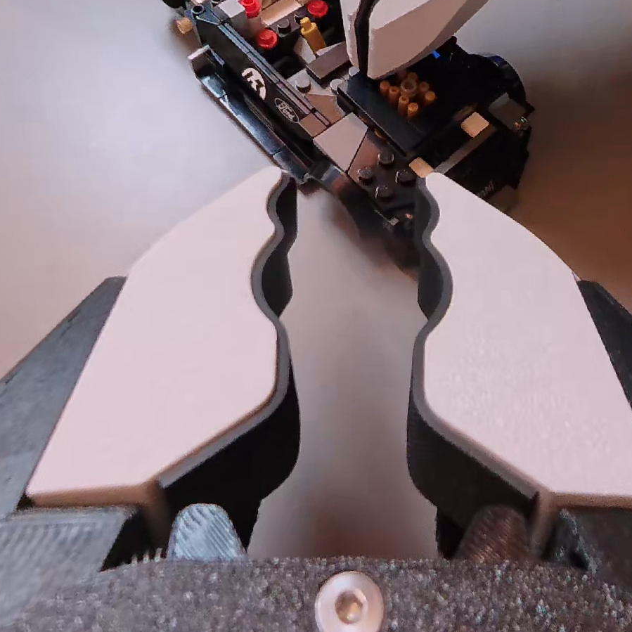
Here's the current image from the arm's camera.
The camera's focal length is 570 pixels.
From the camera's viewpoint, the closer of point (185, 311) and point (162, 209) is point (185, 311).
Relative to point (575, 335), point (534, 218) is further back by ten centimetres.
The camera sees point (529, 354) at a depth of eight centimetres.
